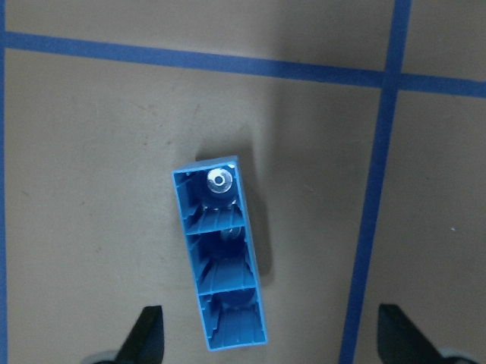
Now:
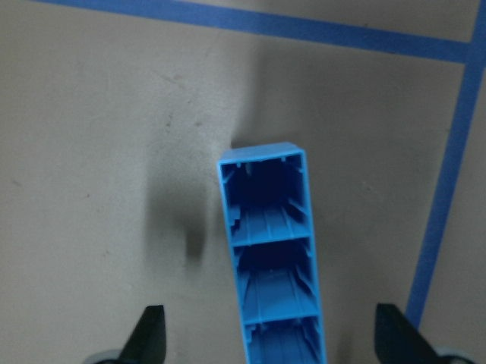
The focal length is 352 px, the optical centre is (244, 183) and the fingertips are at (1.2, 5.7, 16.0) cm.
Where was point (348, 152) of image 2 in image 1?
[291, 162]
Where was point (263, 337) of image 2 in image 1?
[223, 311]
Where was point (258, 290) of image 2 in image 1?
[215, 271]
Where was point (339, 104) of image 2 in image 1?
[280, 123]
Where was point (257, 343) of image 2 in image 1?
[216, 316]
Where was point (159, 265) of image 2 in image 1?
[142, 258]
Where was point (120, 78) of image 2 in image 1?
[105, 108]
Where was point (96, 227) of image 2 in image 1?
[90, 228]
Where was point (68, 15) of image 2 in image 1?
[64, 61]
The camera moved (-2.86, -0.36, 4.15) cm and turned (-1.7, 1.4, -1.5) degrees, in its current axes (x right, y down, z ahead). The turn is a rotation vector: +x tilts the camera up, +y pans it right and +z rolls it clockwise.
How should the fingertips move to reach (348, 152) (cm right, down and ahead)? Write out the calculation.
In image 1: (291, 162)
Lens distortion: small
With the camera's turn undone = (291, 162) rotated by (1.7, -1.4, 1.5) degrees = (283, 153)
Disparity in x = 283 - 348 = -65 px
Pixels from centre = 283 - 244 = 39 px
Depth = (focal length × move right - pixels from centre × move ahead) / disparity = (352 × (-2.86) - 39 × 4.15) / (-65) = (-1006.72 - 161.85) / (-65) = -1168.57 / (-65) = 18.0 cm
Right of the camera = (x - centre x) × depth / focal length = (348 - 244) × 18.0 / 352 = 5.3 cm
Down from the camera = (y - centre y) × depth / focal length = (152 - 183) × 18.0 / 352 = -1.6 cm
Offset = (right, down, depth) - fingertips = (5.3, -1.6, 18.0) - (1.2, 5.7, 16.0) = (4.1, -7.3, 2.0) cm
Between the fingers? no
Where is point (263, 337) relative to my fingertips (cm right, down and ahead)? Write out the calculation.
In image 1: (223, 311)
Lens distortion: small
With the camera's turn undone = (223, 311) rotated by (1.7, -1.4, 1.5) degrees = (211, 299)
Disparity in x = 211 - 263 = -52 px
Pixels from centre = 211 - 244 = -33 px
Depth = (focal length × move right - pixels from centre × move ahead) / disparity = (352 × (-2.86) - (-33) × 4.15) / (-52) = (-1006.72 - (-136.95)) / (-52) = -869.77 / (-52) = 16.7 cm
Right of the camera = (x - centre x) × depth / focal length = (263 - 244) × 16.7 / 352 = 0.9 cm
Down from the camera = (y - centre y) × depth / focal length = (337 - 183) × 16.7 / 352 = 7.3 cm
Offset = (right, down, depth) - fingertips = (0.9, 7.3, 16.7) - (1.2, 5.7, 16.0) = (-0.3, 1.6, 0.7) cm
Between the fingers? maybe
